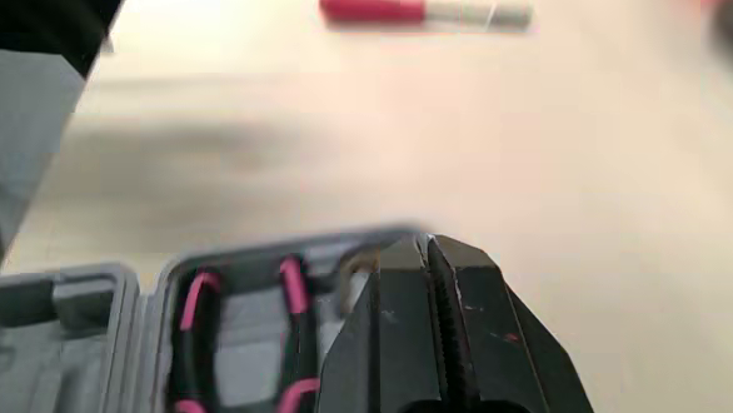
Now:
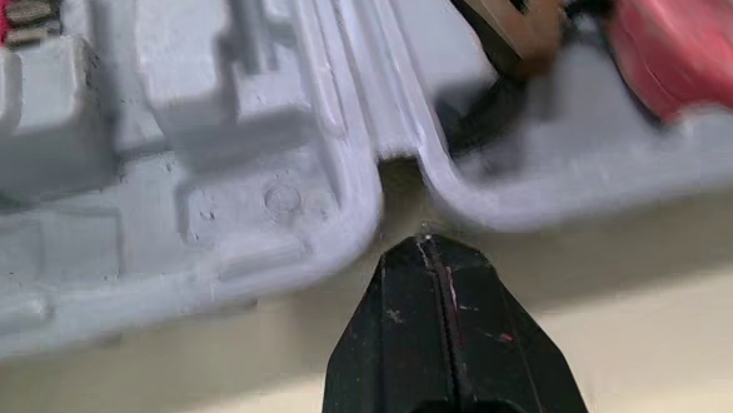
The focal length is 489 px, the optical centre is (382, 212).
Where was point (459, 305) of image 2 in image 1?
on the gripper
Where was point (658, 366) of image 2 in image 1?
out of view
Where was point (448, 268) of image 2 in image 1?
on the gripper
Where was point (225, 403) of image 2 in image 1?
out of view
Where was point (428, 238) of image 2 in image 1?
on the gripper
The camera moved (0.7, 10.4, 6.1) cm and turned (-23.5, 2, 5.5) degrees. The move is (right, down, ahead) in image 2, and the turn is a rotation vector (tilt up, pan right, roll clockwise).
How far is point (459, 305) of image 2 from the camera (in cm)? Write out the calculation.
Match in image 1: it moves with the camera, so can't triangulate
Depth ≈ 6.9 cm
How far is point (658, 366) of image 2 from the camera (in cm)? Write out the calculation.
Match in image 1: out of view, so can't triangulate
Depth ≈ 9.6 cm
